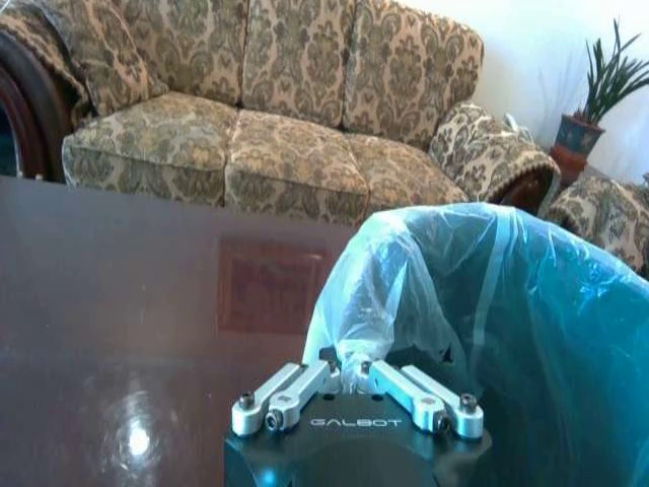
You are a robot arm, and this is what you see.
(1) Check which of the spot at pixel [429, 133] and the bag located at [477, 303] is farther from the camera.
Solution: the spot at pixel [429, 133]
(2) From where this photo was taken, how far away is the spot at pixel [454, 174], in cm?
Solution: 161 cm
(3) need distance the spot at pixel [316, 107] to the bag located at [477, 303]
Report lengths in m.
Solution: 1.52 m
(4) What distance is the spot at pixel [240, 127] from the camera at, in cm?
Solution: 143 cm
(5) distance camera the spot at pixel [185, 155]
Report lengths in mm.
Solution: 1157 mm
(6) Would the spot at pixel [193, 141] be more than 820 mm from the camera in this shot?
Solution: yes
